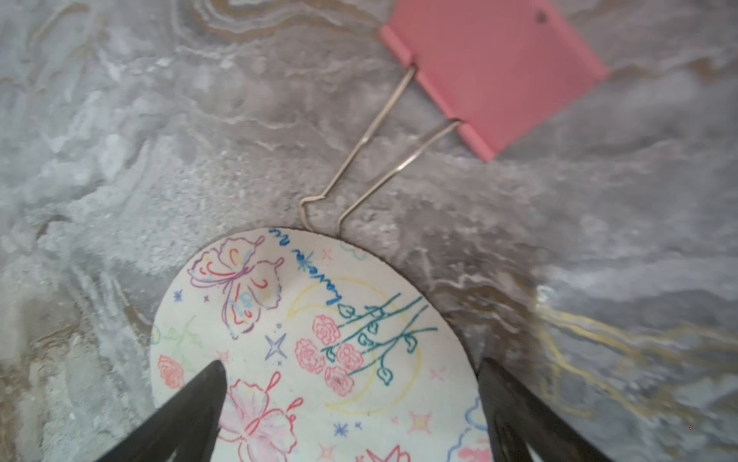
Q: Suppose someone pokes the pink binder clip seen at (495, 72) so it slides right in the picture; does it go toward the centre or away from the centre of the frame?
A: Away from the centre.
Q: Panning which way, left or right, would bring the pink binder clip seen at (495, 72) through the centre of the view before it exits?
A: Right.
